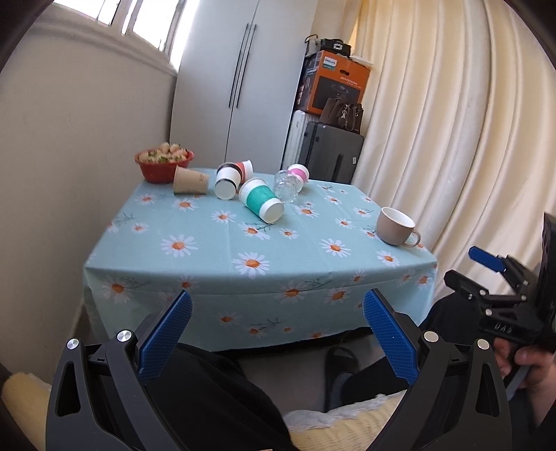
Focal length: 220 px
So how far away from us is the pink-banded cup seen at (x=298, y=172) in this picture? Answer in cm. Looks like 65.0 cm.
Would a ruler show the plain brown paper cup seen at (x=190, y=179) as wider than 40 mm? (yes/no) yes
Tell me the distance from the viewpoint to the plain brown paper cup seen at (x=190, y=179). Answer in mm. Estimated at 481 mm.
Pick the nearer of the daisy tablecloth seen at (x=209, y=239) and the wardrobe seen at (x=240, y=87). It's the daisy tablecloth.
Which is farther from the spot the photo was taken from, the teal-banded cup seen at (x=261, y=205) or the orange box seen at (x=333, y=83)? The orange box lies farther out.
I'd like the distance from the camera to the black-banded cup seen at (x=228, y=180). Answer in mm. Close to 498 mm.
